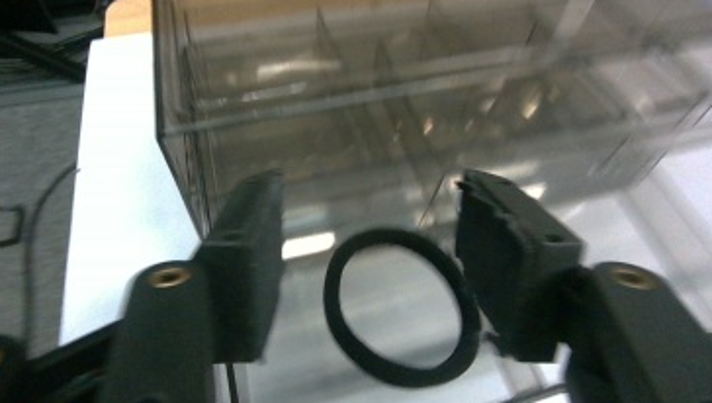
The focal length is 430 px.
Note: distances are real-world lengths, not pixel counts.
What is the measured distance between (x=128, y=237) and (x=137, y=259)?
0.01 meters

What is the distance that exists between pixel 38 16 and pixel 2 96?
0.802 ft

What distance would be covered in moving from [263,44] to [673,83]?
0.20 m

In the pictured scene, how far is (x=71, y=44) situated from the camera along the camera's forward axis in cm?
111.3

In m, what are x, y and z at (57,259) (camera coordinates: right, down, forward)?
(-0.618, 0.120, 0.843)

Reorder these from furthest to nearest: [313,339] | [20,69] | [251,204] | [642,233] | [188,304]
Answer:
[20,69], [642,233], [313,339], [251,204], [188,304]

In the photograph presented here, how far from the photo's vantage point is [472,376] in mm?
189

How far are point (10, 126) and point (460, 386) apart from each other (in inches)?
50.56

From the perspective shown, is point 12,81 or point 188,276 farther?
point 12,81

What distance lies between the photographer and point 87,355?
6.4cm

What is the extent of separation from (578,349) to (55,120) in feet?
4.24

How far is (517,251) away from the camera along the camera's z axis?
8.0cm

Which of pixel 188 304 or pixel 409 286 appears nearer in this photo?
pixel 188 304

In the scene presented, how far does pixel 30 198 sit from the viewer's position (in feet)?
3.02

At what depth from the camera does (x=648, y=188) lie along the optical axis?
0.26 metres

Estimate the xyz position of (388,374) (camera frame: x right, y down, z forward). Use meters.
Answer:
(0.009, 0.048, 0.120)

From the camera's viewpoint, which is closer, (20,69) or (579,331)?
(579,331)

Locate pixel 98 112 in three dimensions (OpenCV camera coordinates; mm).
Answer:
(-163, -56, 257)

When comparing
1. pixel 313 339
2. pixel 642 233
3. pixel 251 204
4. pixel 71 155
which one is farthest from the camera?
pixel 71 155

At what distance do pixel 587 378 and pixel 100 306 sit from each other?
0.20m

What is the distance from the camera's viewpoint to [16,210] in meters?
0.90

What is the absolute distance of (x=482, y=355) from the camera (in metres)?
0.19

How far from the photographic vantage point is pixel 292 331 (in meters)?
0.19
